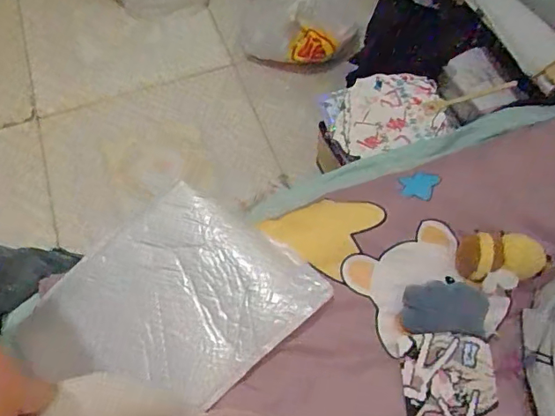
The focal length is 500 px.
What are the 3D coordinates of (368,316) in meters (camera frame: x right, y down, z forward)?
(0.124, 0.148, 0.683)

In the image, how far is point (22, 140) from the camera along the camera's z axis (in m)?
1.202

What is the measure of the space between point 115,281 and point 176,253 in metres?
0.093

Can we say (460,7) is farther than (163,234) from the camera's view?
Yes

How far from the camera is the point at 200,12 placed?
4.294 feet

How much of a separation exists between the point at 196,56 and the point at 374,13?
1.564 ft

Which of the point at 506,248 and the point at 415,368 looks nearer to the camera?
the point at 415,368

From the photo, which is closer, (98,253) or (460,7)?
(98,253)

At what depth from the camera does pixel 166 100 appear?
4.139 feet

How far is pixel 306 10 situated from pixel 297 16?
0.083 ft

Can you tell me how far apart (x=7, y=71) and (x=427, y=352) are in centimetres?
123.9

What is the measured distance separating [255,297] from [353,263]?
149 mm

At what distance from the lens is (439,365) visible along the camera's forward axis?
2.114 feet

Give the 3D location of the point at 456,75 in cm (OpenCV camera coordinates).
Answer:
(36.4, -27.0, 102.1)

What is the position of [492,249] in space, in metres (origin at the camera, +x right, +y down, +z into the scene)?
(0.305, 0.059, 0.713)

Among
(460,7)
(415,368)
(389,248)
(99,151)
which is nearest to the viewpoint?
(415,368)

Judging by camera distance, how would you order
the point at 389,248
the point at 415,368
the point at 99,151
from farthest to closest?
the point at 99,151, the point at 389,248, the point at 415,368

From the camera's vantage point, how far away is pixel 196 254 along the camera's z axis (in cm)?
67.5

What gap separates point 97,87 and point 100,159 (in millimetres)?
234

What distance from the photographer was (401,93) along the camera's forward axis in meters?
0.947

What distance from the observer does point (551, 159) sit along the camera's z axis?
81.5 centimetres

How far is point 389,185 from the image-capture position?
2.576 ft

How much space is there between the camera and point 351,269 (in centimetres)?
70.2
